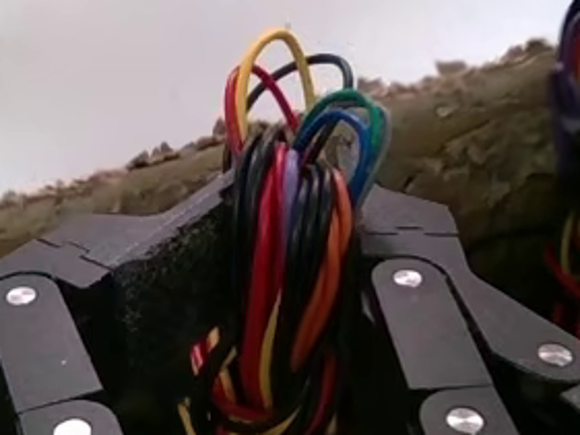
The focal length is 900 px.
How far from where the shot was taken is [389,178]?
200mm

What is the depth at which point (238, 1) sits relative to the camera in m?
0.603

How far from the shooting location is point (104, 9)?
1.996 feet

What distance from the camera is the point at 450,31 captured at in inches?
22.56

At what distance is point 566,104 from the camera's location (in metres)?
0.183

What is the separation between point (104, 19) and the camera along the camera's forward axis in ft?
1.981

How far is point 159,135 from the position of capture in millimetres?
548

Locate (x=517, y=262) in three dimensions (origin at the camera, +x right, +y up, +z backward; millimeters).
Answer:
(56, -11, -230)

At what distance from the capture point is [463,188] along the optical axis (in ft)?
0.682

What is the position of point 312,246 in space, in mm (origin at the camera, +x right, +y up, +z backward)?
(3, -4, -141)

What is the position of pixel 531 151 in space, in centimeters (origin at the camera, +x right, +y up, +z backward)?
(5.4, 1.5, -20.4)

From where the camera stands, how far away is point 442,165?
0.202m
